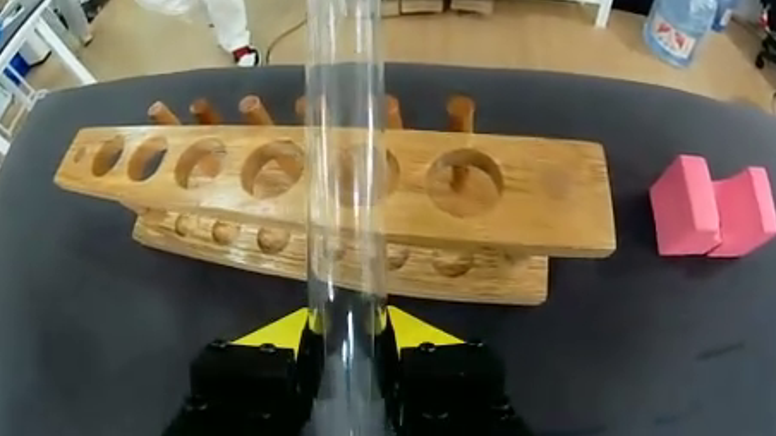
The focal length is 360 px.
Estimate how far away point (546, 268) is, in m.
0.144
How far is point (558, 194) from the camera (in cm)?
9.0
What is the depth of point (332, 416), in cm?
8.3
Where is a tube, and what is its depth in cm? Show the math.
Location: (344, 71)
Opposite edges: (307, 247), (383, 246)
Size in the image = √((383 − 307)² + (247 − 246)²) = 76 px
True size ≈ 2.0 cm
Depth = focal length × true size / size in the image = 360 × 2.0 / 76 = 9.5 cm
